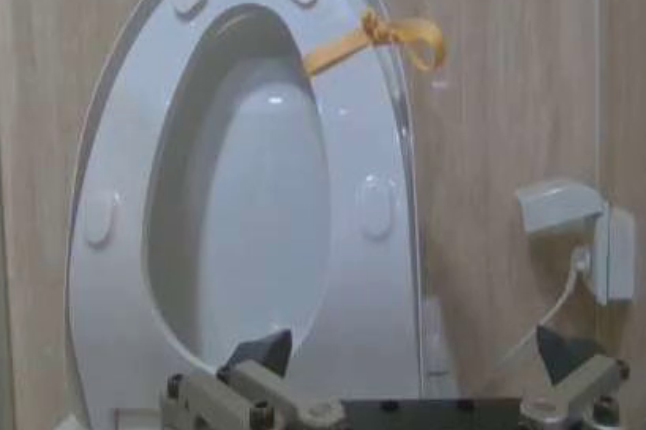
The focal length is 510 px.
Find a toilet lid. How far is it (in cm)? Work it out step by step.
Location: (242, 196)
Edges: (76, 185), (410, 164)
Apparent span = √((410 - 76)² + (185 - 164)²) = 335 px
Real span ≈ 34.1 cm
Distance = focal length · real span / apparent span = 510 · 34.1 / 335 = 51.9 cm
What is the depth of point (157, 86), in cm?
51.7
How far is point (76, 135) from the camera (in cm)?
87.6
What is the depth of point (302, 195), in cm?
55.7
